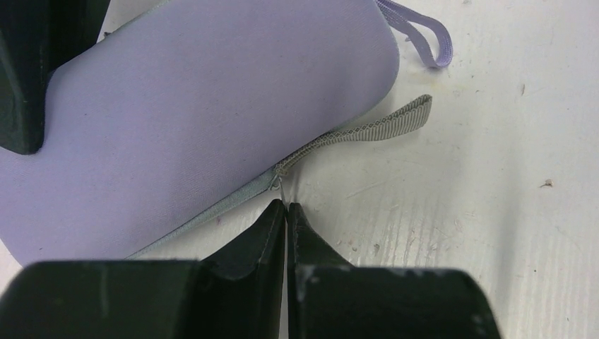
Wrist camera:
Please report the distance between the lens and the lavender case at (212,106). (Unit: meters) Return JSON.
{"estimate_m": 0.111}
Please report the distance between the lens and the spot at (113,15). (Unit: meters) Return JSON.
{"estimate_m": 0.185}
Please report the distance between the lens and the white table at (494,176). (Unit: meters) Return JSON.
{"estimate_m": 0.153}
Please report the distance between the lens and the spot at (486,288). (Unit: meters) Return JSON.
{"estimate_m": 0.145}
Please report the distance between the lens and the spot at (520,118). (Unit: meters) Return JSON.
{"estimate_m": 0.157}
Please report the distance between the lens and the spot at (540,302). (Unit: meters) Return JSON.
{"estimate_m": 0.142}
